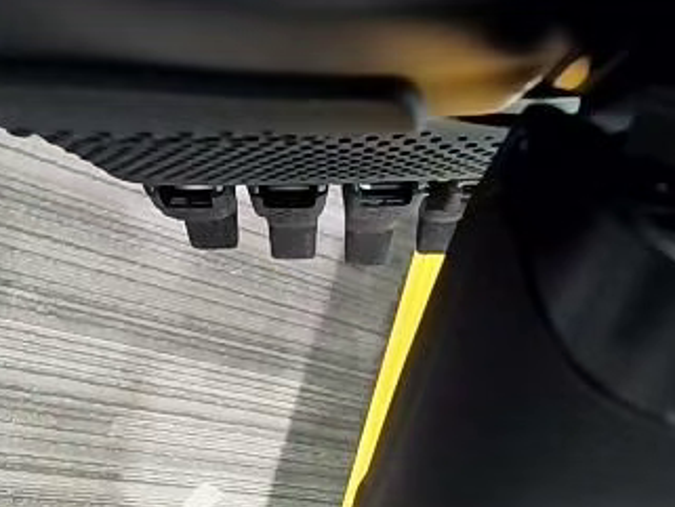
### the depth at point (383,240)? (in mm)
191

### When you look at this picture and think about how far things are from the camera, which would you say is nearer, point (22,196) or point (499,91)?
point (499,91)

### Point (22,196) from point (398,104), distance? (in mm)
486

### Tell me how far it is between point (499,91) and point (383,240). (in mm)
128

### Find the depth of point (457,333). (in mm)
67

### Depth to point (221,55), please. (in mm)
60

